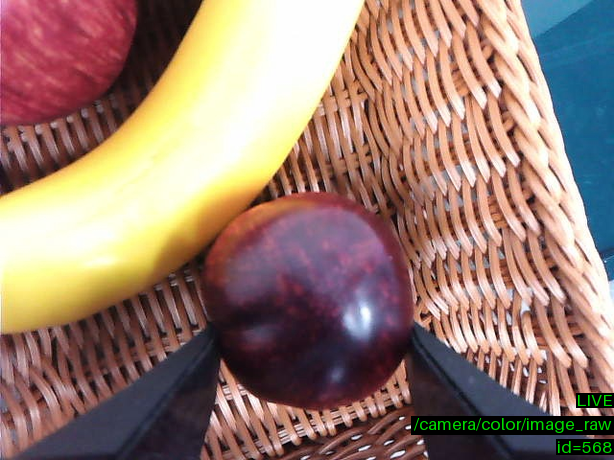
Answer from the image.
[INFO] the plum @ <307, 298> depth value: 0.10 metres
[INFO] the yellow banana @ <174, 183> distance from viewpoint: 0.11 metres
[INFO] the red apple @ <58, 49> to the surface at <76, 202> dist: 0.04 metres
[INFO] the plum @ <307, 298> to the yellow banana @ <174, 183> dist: 0.05 metres
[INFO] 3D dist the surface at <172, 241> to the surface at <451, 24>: 0.10 metres
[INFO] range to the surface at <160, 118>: 0.12 metres
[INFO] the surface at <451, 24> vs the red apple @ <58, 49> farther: the surface at <451, 24>
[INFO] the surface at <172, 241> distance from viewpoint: 0.12 metres
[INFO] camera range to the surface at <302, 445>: 0.16 metres
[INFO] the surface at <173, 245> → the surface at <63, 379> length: 0.07 metres
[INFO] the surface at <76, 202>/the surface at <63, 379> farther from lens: the surface at <63, 379>
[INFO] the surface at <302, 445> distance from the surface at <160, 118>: 0.12 metres
